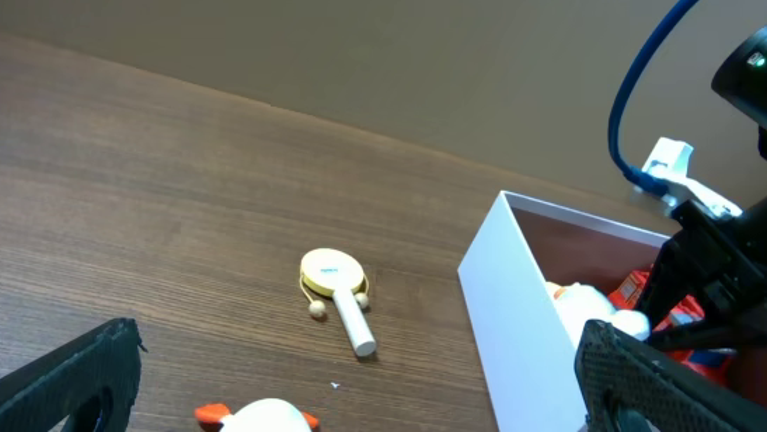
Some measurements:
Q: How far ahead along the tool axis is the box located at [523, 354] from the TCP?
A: 13.4 centimeters
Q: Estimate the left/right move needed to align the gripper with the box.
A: right 10.0 centimeters
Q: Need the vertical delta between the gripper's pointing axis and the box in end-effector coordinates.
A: down 14.7 centimeters
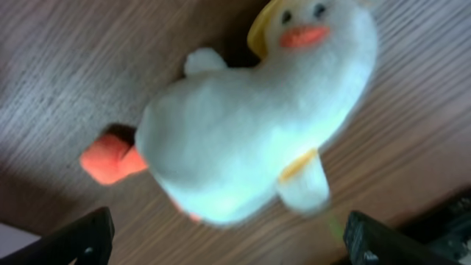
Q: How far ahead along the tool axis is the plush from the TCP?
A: 1.2 centimeters
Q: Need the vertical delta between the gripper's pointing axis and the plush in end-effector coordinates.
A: up 3.4 centimeters
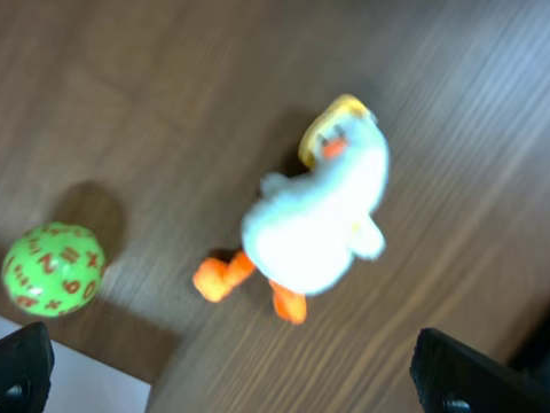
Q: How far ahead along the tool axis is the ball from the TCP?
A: 13.1 centimeters
